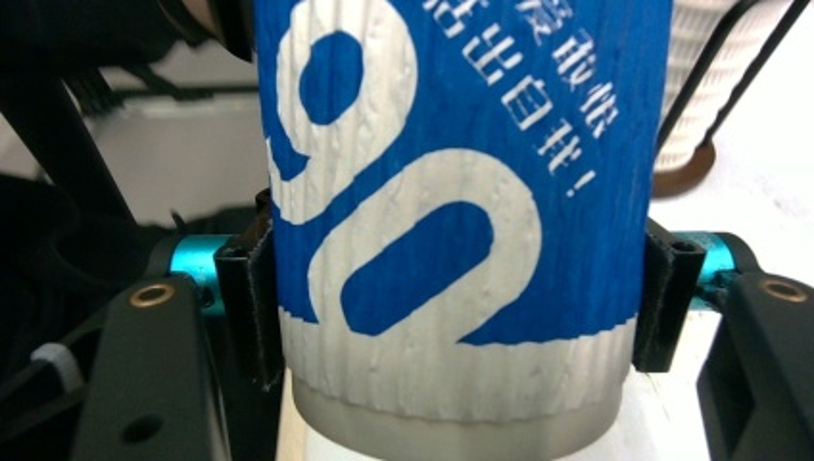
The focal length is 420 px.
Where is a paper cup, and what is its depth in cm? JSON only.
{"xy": [461, 112], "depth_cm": 5.9}
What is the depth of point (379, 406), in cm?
7.1
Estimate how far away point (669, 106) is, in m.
0.230
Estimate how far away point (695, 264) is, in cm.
7.9
